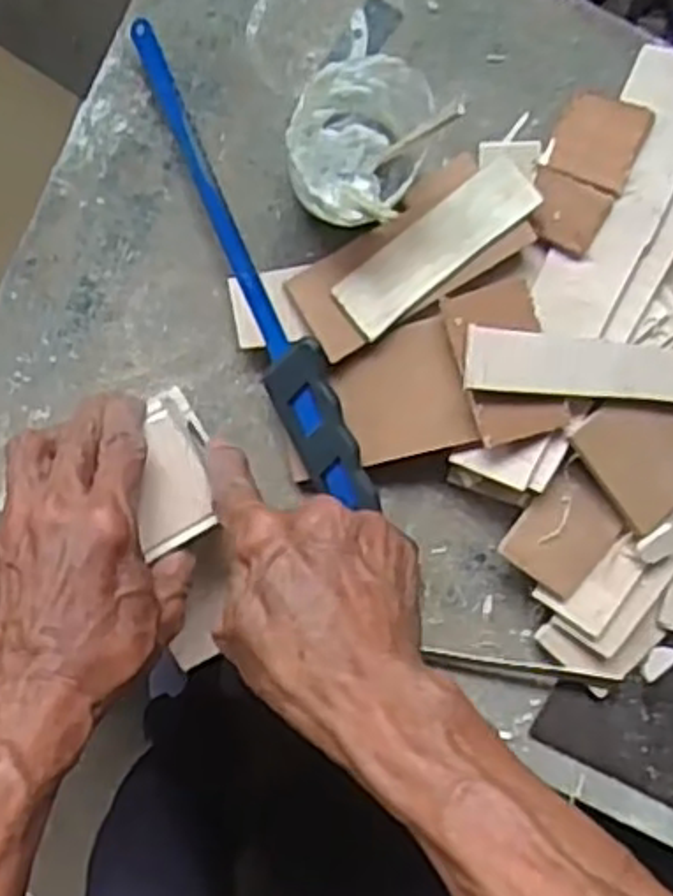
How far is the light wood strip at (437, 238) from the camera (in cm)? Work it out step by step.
Opposite edges: (349, 318), (527, 176)
Actual size ≈ 10.6 cm
Size in the image = √((527 − 349)² + (318 − 176)²) = 228 px
Focal length ≈ 1000 px
Depth = focal length × actual size ÷ size in the image = 1000 × 10.6 ÷ 228 = 46.5 cm
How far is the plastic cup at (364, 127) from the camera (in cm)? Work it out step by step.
Opposite edges: (360, 57), (360, 227)
Actual size ≈ 7.7 cm
Size in the image = 227 − 57 = 170 px
Depth = focal length × actual size ÷ size in the image = 1000 × 7.7 ÷ 170 = 45.3 cm
